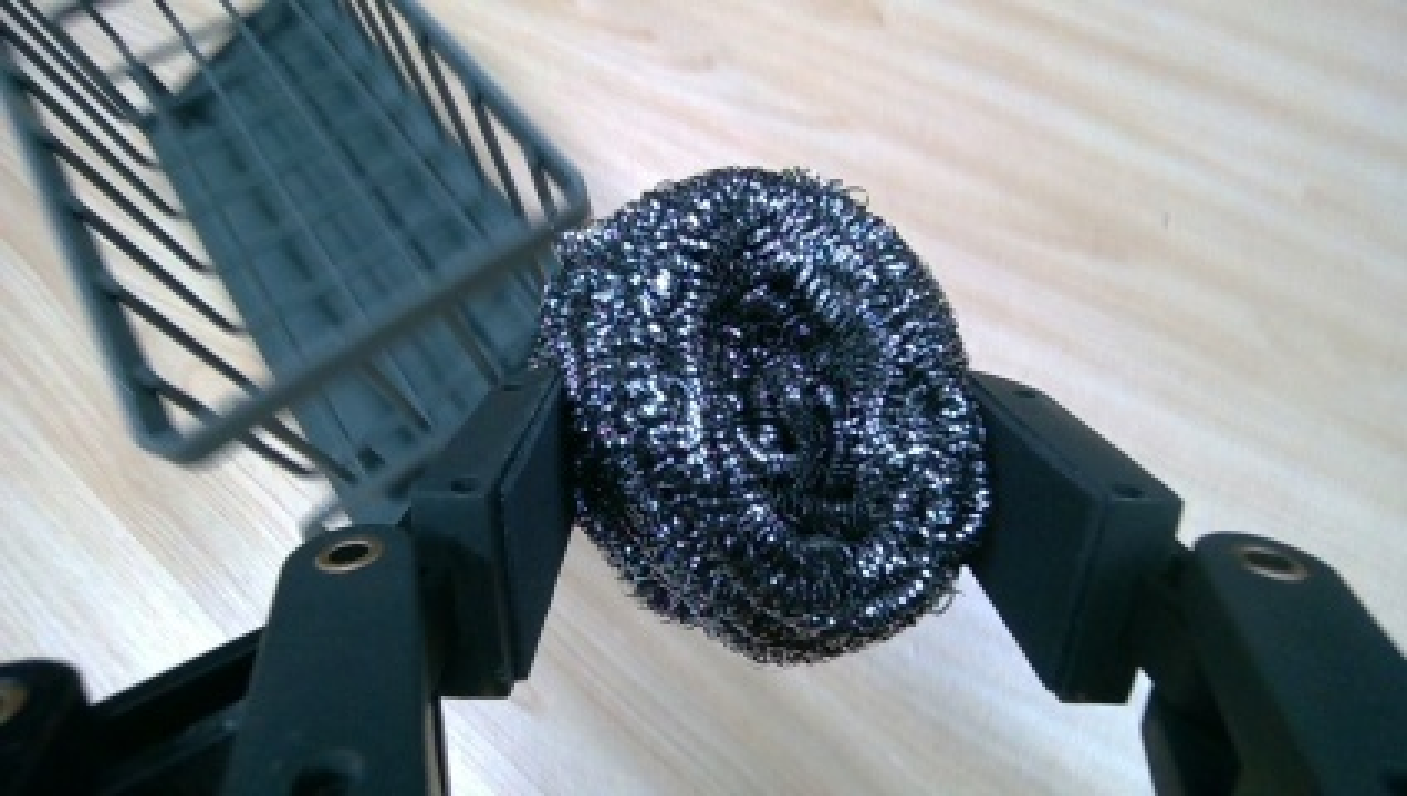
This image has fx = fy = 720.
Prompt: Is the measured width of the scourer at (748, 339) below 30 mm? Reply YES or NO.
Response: NO

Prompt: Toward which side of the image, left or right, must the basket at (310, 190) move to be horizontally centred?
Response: right

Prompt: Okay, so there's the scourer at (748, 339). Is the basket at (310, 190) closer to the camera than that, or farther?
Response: farther

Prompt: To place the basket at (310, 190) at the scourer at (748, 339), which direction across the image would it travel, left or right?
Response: right

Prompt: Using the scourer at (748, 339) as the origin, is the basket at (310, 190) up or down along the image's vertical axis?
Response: up

